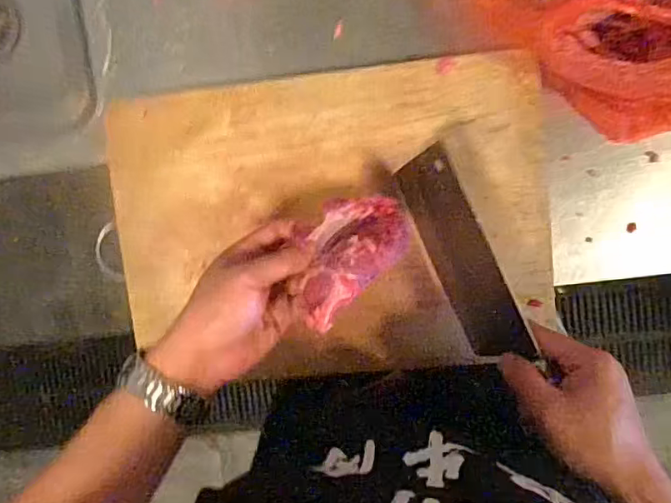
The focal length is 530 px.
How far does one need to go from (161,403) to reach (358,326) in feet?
0.682

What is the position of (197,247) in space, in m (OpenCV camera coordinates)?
(-0.129, -0.003, 0.495)

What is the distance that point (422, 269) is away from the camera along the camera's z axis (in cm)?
49.3

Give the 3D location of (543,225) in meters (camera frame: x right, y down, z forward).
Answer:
(0.188, -0.024, 0.477)

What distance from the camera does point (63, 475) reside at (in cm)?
32.4

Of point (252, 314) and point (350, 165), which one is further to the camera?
point (350, 165)

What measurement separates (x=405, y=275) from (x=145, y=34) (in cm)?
33.4

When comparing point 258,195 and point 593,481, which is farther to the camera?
point 258,195

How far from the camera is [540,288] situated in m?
0.483

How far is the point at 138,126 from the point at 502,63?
32.3cm

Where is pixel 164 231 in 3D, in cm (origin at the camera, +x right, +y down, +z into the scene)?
(-15.8, -1.8, 49.0)

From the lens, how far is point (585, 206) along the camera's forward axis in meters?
0.505

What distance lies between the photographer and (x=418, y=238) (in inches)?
19.22

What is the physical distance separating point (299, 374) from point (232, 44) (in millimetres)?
315

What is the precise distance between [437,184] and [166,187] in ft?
0.799

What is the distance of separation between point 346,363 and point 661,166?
347mm

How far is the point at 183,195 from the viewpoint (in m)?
0.486

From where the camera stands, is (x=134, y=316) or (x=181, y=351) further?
(x=134, y=316)

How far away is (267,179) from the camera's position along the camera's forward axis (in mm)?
489

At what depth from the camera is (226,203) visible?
1.609 feet

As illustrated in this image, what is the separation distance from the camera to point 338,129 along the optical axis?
0.478 m
